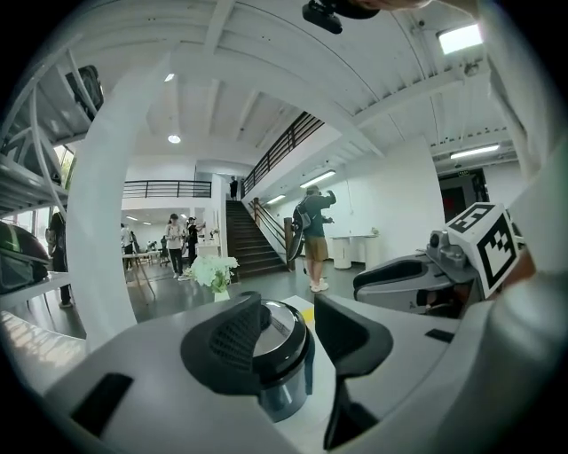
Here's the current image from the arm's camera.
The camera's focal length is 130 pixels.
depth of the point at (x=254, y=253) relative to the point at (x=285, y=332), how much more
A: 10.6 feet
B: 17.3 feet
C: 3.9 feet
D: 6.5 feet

A: 10.6 feet

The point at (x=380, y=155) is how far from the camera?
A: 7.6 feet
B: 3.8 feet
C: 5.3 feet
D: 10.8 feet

A: 7.6 feet

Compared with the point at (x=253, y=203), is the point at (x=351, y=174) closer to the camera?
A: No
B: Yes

B: Yes

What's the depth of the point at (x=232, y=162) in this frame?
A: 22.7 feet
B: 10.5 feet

A: 22.7 feet

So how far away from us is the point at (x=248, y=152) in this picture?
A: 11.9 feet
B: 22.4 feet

B: 22.4 feet

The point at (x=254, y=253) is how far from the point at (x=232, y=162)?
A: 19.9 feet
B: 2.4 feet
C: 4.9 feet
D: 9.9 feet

A: 19.9 feet

